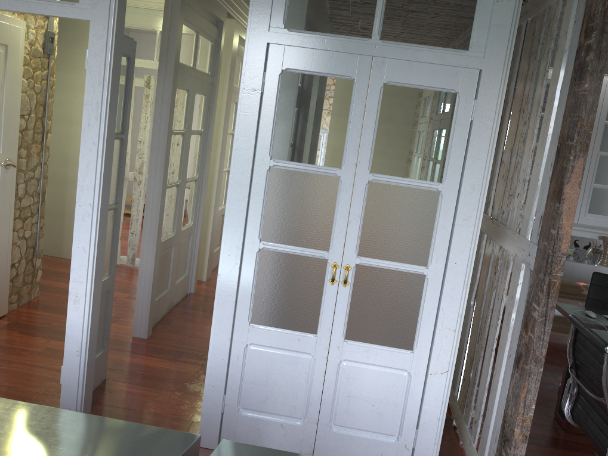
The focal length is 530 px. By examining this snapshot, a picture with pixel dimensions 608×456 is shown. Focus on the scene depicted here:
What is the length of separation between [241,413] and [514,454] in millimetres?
1374

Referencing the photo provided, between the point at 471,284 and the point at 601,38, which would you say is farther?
the point at 471,284

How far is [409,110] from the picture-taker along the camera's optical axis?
8.40ft

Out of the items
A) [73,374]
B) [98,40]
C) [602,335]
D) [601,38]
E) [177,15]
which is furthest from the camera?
[177,15]

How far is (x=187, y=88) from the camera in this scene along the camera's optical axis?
429 cm

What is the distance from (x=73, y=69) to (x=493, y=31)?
4614 mm

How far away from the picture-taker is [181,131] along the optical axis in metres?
4.33

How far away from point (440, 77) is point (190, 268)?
11.3 feet

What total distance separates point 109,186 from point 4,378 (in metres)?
1.50

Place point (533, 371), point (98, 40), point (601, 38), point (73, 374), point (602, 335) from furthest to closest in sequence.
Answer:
point (602, 335), point (73, 374), point (98, 40), point (533, 371), point (601, 38)

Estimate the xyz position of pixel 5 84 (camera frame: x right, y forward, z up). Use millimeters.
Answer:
(-2145, 3746, 1029)

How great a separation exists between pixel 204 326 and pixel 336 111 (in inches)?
104

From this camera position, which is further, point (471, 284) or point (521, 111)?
point (471, 284)

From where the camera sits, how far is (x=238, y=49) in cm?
573

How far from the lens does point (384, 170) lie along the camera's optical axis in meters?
2.62

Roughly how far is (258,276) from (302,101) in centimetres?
93

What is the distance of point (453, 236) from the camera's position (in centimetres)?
262

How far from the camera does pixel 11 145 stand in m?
3.93

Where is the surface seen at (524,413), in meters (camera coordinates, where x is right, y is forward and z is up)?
(1.01, 2.47, -0.85)

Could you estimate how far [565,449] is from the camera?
3.46m

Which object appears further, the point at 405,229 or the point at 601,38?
the point at 405,229

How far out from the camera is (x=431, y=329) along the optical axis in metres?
2.73

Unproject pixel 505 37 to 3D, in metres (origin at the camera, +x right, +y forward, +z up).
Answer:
(0.95, 2.43, 0.90)
